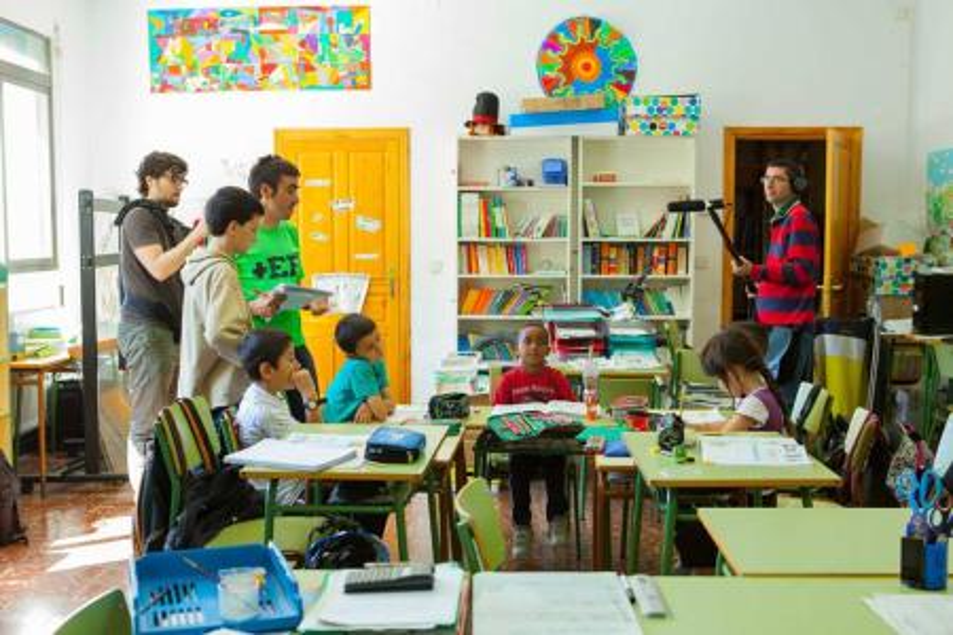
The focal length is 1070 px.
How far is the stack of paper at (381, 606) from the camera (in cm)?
193.8
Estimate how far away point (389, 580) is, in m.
2.029
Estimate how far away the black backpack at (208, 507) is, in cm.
340.4
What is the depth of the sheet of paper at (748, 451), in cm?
330.7
